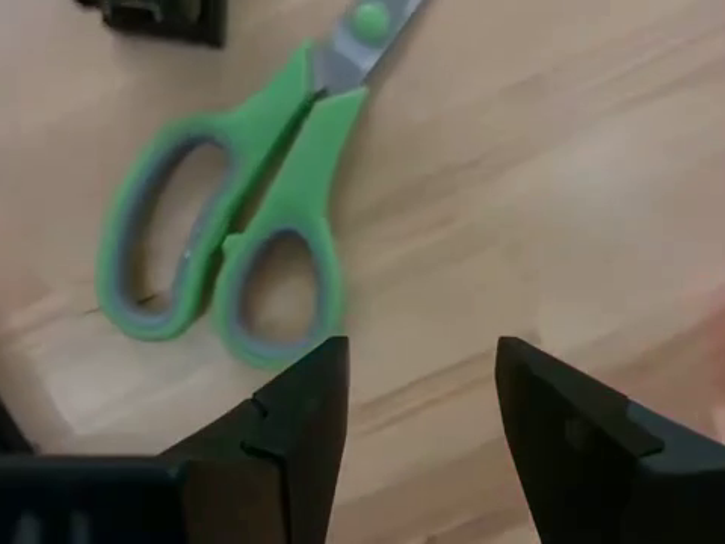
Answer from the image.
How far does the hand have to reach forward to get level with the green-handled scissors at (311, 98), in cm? 6.4 centimetres
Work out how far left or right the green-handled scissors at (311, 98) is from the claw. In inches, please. 1.3 inches to the left
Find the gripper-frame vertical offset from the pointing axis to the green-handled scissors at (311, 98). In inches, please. 2.2 inches up
